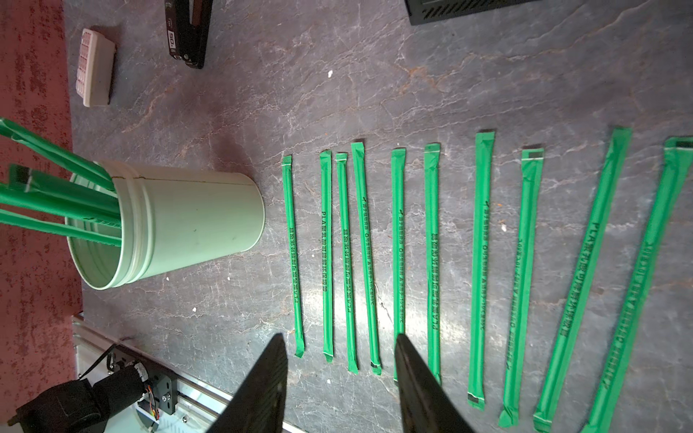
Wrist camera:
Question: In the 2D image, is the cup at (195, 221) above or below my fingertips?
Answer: above

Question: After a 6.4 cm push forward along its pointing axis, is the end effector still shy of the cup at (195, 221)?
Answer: yes

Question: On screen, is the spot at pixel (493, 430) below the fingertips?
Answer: yes

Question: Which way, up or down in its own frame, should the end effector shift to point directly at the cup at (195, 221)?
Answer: down

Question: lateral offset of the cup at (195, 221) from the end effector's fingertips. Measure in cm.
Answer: left by 14.9 cm

